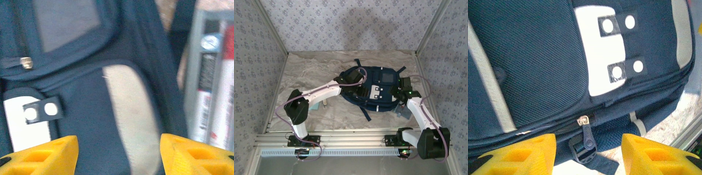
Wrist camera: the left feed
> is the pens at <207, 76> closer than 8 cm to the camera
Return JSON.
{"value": false}
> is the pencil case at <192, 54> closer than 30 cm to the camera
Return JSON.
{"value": true}
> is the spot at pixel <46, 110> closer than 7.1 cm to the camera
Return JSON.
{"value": false}
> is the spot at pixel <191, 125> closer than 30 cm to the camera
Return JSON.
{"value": true}
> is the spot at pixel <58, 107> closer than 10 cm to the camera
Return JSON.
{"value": false}
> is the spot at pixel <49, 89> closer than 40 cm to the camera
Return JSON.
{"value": true}
